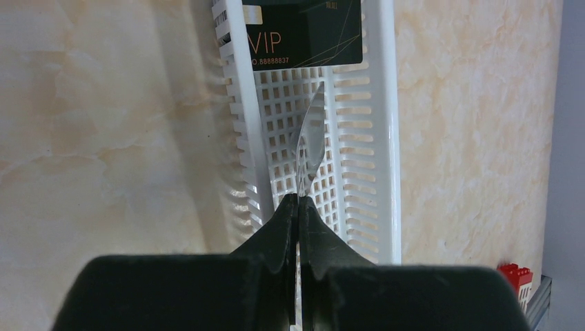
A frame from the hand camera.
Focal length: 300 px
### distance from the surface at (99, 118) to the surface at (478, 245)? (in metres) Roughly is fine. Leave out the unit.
0.46

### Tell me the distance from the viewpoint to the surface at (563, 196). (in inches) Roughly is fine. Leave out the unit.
23

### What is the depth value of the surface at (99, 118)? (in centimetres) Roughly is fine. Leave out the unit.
13

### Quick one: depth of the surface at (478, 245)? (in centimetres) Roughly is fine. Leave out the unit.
41

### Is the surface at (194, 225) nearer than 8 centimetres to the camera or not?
Nope.

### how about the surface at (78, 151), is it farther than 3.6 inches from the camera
Yep.

